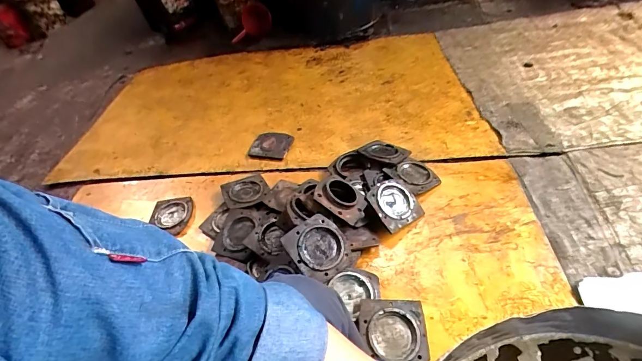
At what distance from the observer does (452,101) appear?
6.241ft

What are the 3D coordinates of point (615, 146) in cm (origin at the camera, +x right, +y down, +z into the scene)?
(109.2, -12.4, 127.5)

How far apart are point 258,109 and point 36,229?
2.71 metres

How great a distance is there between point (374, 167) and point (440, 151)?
30.4 centimetres

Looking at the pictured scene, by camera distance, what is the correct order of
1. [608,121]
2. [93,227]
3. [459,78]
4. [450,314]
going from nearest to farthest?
1. [93,227]
2. [450,314]
3. [608,121]
4. [459,78]

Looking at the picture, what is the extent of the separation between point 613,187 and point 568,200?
0.603ft

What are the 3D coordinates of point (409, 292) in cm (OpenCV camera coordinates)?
(24.4, 31.0, 95.1)

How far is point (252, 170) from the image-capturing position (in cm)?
165.8

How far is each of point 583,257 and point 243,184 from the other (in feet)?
4.03

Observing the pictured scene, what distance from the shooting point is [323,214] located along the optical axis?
41.07 inches

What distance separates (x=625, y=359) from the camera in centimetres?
46.1

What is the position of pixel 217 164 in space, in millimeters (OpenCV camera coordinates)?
(-556, -87, 1849)

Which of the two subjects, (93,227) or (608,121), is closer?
(93,227)

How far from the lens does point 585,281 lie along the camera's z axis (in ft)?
2.91

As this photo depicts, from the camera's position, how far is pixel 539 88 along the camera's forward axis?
1712 millimetres

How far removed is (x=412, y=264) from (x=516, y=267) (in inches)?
11.05

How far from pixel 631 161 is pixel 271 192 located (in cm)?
132.7

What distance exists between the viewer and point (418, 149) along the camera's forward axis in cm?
153.8

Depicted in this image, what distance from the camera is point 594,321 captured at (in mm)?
447

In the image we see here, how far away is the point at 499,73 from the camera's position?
76.63 inches

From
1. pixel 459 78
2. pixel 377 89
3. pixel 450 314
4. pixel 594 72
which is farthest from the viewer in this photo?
pixel 377 89

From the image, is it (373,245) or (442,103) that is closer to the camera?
(373,245)

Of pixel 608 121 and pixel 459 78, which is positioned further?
pixel 459 78
